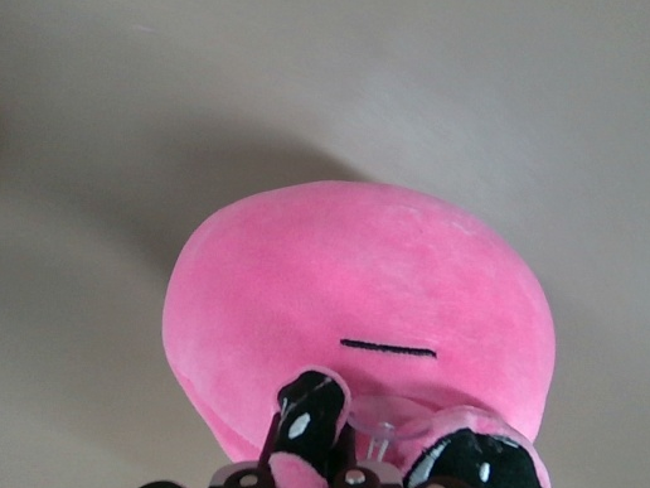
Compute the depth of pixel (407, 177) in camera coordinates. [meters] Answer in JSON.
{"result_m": 0.391}
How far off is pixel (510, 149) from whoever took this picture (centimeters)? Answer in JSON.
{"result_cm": 38.6}
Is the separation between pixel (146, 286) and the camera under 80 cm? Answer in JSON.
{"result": true}
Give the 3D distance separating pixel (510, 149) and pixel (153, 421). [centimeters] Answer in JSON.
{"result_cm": 39.1}
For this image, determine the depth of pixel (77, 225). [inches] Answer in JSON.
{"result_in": 15.6}
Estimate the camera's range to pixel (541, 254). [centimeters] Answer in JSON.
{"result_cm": 40.7}
